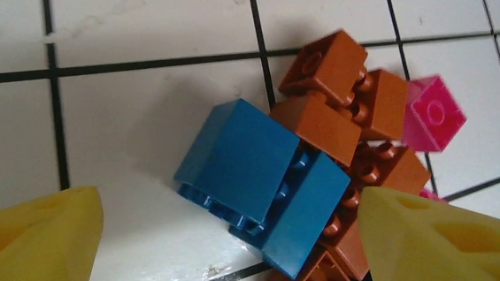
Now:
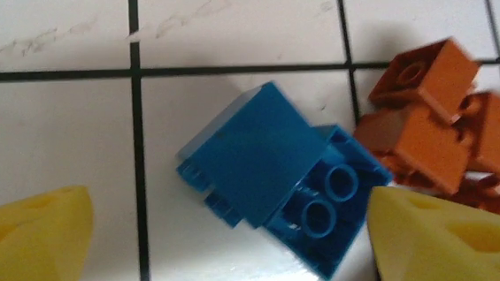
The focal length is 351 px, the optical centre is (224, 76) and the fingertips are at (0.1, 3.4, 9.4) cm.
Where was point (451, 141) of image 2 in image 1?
[345, 120]
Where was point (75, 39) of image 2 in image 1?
out of view
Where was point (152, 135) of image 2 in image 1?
[74, 132]
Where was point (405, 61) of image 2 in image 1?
[309, 52]
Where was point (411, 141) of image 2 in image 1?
[310, 123]
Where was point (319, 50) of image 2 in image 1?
[233, 41]
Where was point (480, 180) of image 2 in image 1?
[378, 147]
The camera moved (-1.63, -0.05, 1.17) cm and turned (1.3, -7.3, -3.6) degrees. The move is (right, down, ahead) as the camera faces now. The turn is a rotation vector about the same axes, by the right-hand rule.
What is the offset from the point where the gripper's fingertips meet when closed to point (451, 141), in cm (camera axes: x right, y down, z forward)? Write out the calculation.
Same point in image 1: (345, 120)
Lens distortion: small
Corrected for the turn = (345, 120) rotated by (-1.3, 7.3, 3.6) degrees = (395, 140)
Parallax in x = 395 − 451 = -56 px
Pixels from centre = 395 − 224 = 171 px
Depth = (focal length × move right − pixels from centre × move ahead) ÷ parallax = (351 × (-1.63) − 171 × 1.17) ÷ (-56) = (-572.13 − 200.07) ÷ (-56) = -772.2 ÷ (-56) = 13.8 cm
Right of the camera ≈ 9.1 cm
Down from the camera ≈ 2.6 cm
From the fingertips = (right, down, depth) − fingertips = (9.1, 2.6, 13.8) − (0.1, 3.4, 9.4) = (9.0, -0.8, 4.4) cm
Between the fingers? no
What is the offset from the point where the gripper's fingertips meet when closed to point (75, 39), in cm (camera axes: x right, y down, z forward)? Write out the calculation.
Same point in image 1: out of view, so can't triangulate
Estimated depth ≈ 13.6 cm
Right of the camera = (x − centre x) × depth ÷ focal length = (75 − 224) × 13.6 ÷ 351 = -5.8 cm
Down from the camera = (y − centre y) × depth ÷ focal length = (39 − 76) × 13.6 ÷ 351 = -1.4 cm
From the fingertips = (right, down, depth) − fingertips = (-5.8, -1.4, 13.6) − (0.1, 3.4, 9.4) = (-5.9, -4.8, 4.2) cm
Between the fingers? no
